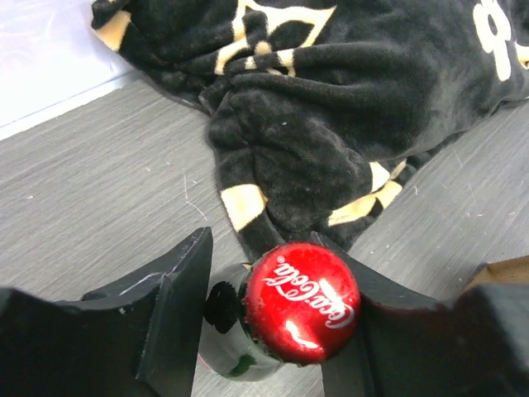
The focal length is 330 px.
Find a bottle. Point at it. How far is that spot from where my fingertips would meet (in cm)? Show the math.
Where the fingertips would meet: pixel (259, 237), depth ≈ 14.9 cm
Bottle: pixel (285, 309), depth ≈ 7.0 cm
Ahead = object depth - fingertip depth = 7.0 - 14.9 = -7.9 cm
Right of the fingertips ≈ 0.7 cm
Down from the fingertips ≈ 0.7 cm
Total distance = √(ahead² + right² + down²) = √((-7.9)² + 0.7² + 0.7²) = 8.0 cm
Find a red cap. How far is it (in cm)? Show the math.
Pixel: (302, 299)
Edges: (257, 263), (347, 341)
Apparent size = √((347 - 257)² + (341 - 263)²) = 119 px
Real size ≈ 2.7 cm
Distance = focal length × real size / apparent size = 330 × 2.7 / 119 = 7.5 cm
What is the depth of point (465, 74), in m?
0.304
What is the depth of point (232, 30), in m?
0.320
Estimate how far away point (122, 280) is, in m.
0.088
